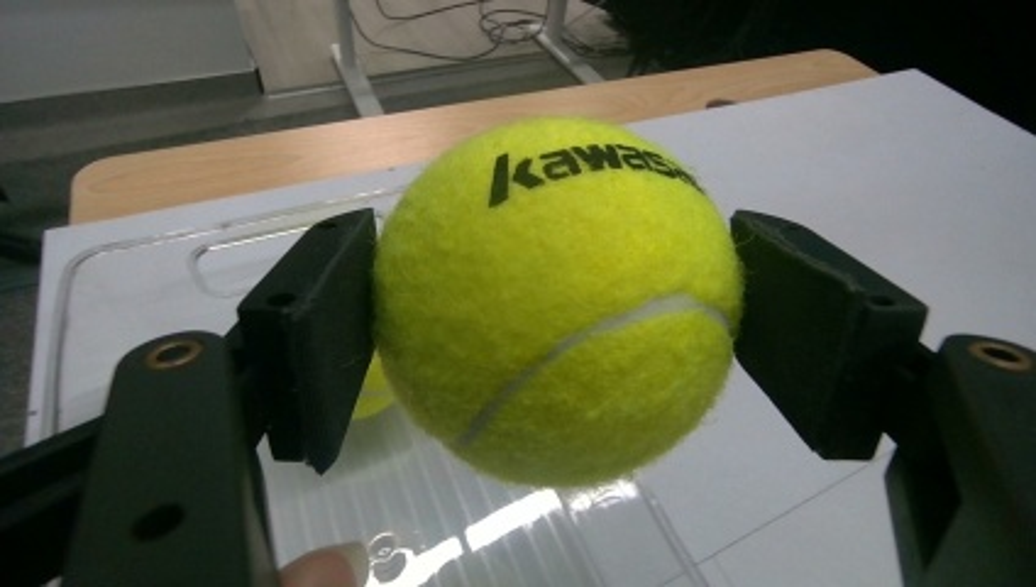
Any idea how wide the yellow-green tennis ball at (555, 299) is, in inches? The yellow-green tennis ball at (555, 299): about 2.2 inches.
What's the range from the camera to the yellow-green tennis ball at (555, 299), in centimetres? Depth: 6.6 centimetres.
